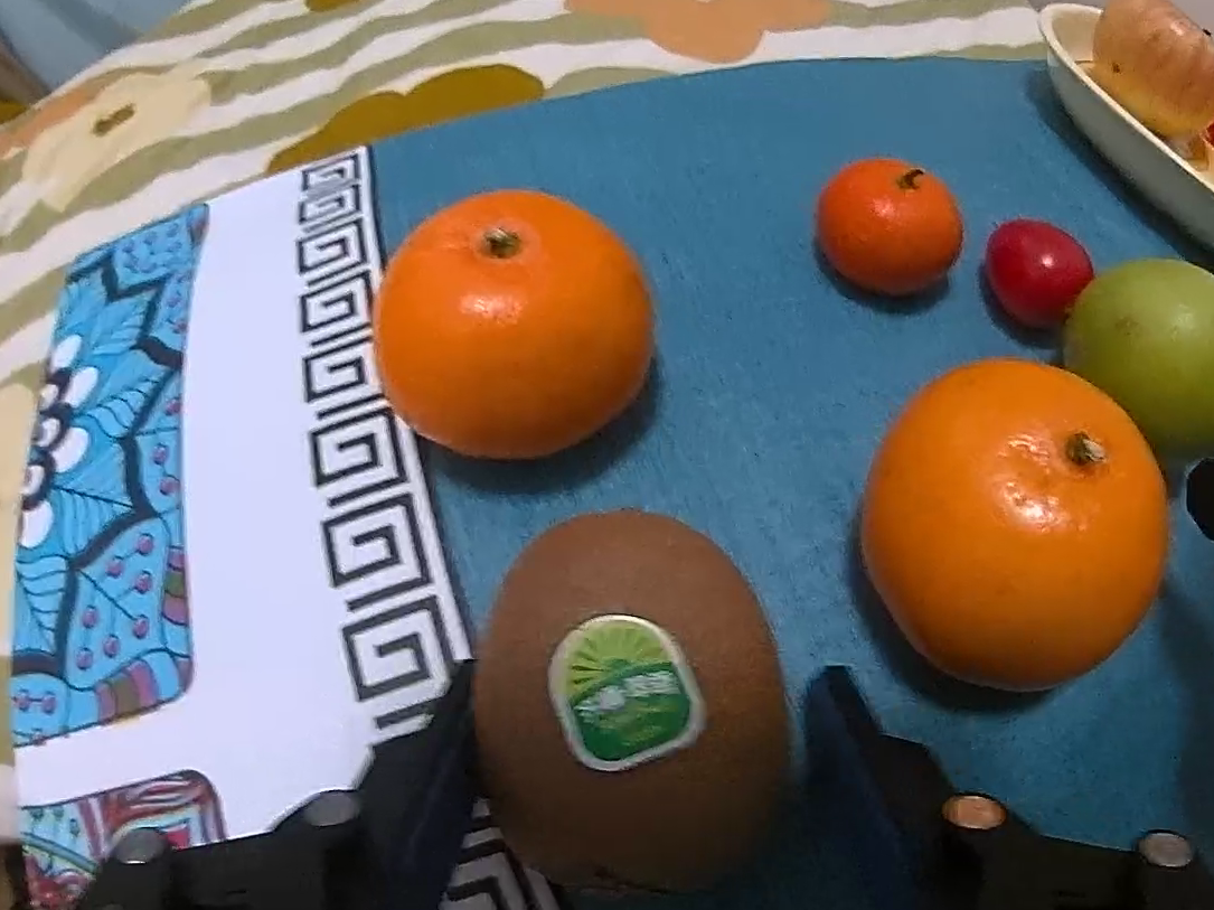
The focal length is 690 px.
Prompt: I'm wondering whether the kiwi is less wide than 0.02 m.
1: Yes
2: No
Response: 2

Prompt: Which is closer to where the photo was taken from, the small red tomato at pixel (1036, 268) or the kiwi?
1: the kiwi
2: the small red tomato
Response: 1

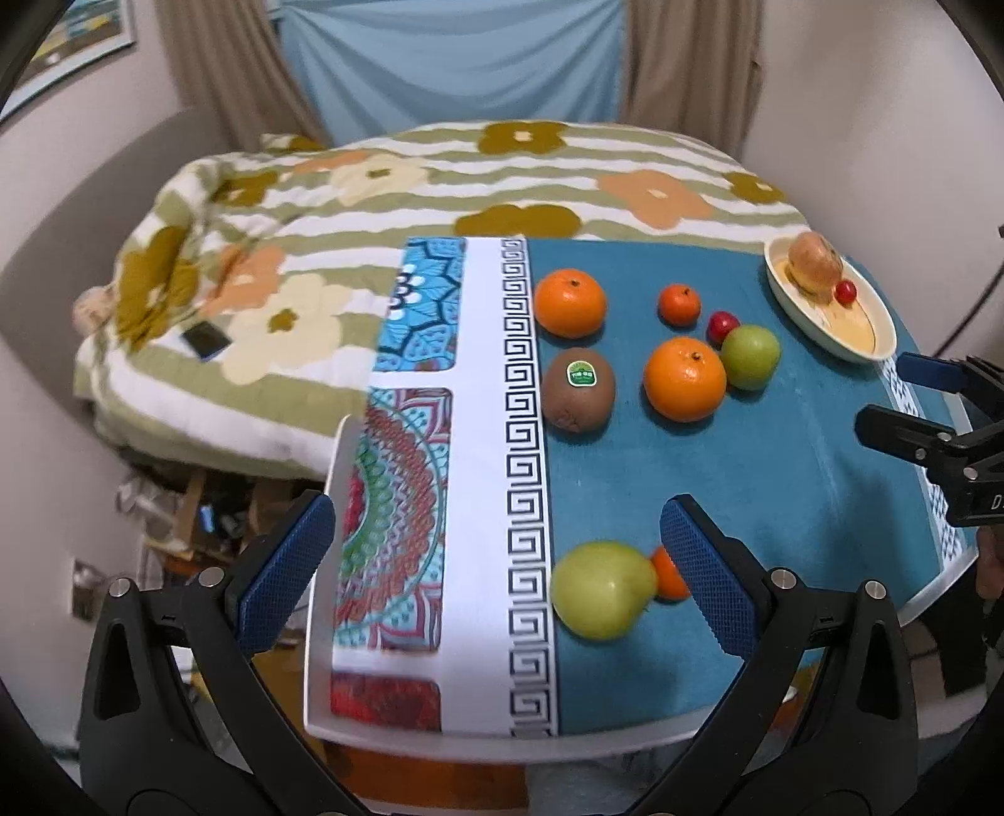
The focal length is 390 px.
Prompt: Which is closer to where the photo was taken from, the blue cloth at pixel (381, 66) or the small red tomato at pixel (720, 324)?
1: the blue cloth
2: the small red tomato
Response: 2

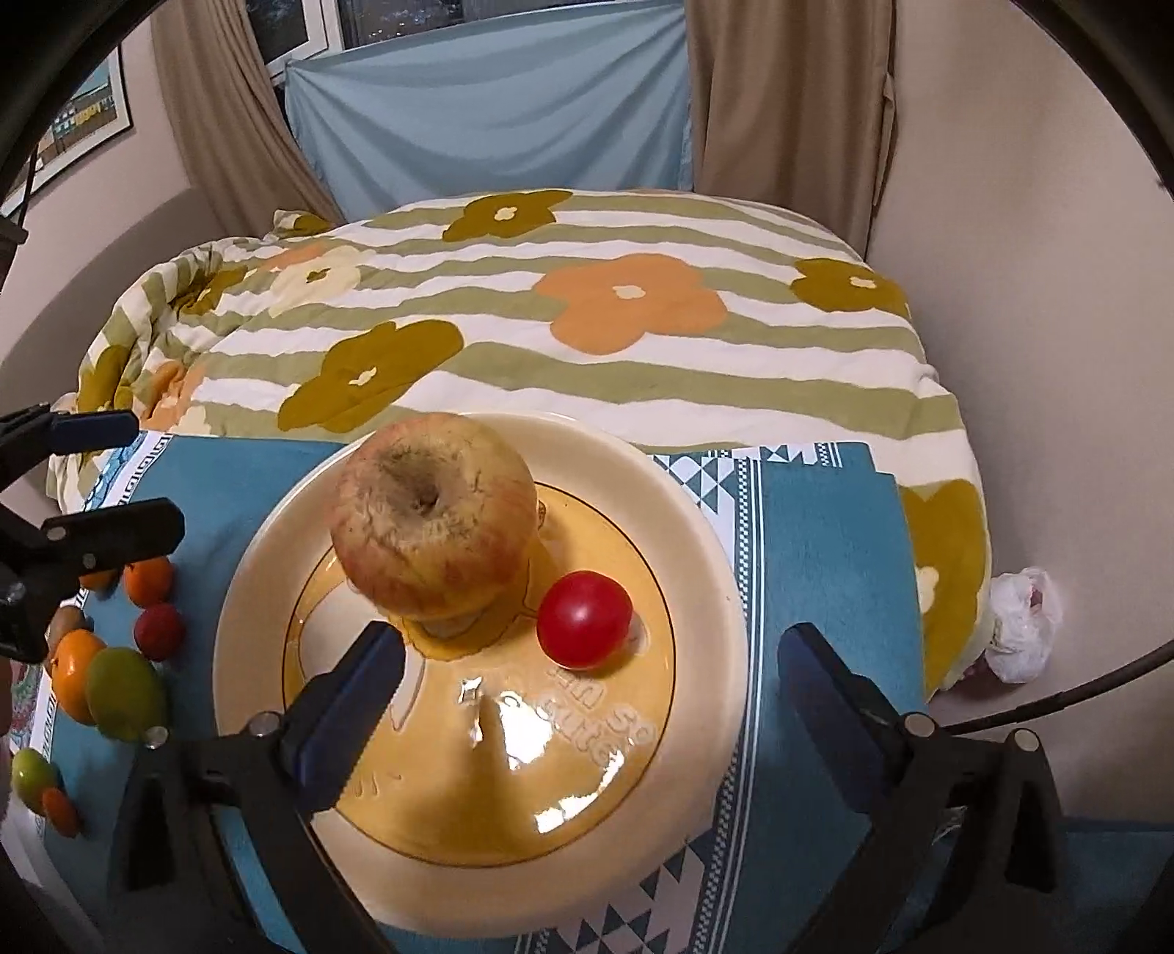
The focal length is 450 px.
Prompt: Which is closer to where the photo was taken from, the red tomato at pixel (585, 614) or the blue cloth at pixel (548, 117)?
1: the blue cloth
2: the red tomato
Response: 2

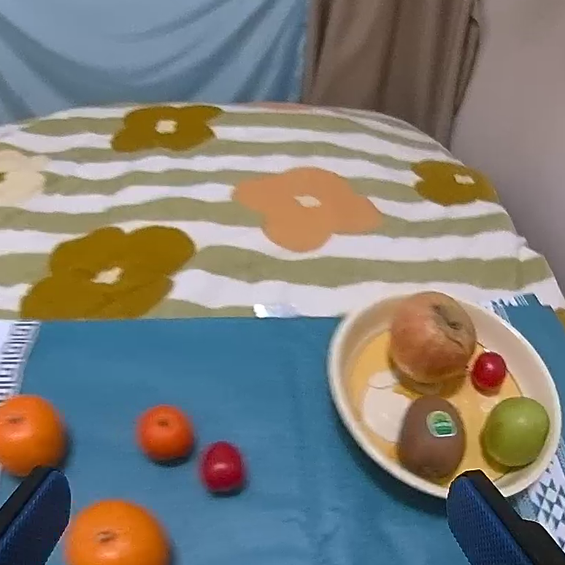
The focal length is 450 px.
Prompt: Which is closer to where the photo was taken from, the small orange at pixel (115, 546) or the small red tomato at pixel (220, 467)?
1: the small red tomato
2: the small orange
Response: 2

